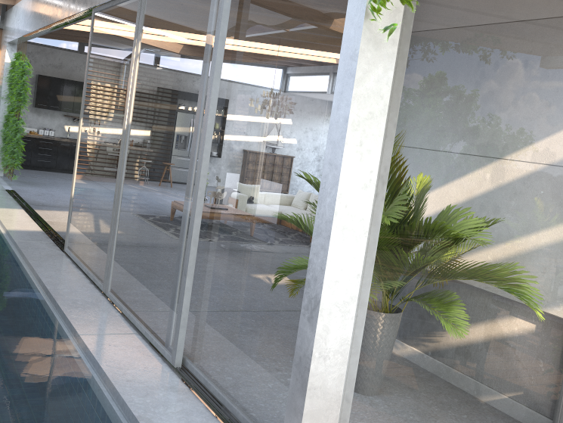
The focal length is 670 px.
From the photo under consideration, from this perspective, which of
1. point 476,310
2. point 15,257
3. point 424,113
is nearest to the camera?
point 424,113

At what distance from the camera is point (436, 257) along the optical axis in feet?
11.2

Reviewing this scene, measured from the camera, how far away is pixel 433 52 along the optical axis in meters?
3.19

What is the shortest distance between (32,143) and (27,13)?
5.23 m

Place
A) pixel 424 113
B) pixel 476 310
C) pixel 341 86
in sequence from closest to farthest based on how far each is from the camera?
pixel 341 86 → pixel 424 113 → pixel 476 310

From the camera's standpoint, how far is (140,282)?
5290 millimetres

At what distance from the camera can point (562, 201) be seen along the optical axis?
3.82m

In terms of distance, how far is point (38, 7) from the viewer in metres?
10.6

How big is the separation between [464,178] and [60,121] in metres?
15.2

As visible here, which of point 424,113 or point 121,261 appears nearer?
point 424,113

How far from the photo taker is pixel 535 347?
12.8 ft

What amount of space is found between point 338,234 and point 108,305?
11.0 ft

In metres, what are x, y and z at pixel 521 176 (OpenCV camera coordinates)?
(1.30, -0.19, 3.62)

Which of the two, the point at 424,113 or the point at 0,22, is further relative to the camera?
the point at 0,22

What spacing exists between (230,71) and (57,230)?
541 centimetres

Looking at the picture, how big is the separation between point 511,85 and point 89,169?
474 cm

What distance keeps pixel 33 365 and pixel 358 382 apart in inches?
89.2

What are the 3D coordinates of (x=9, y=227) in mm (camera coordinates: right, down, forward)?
(-3480, 202, 8643)

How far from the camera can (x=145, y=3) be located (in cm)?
574

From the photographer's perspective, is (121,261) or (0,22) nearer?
(121,261)

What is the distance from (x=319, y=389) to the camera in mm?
3120

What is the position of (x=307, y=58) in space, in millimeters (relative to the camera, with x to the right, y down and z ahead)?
(135, -798, 3489)

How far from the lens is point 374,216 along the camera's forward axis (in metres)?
3.13
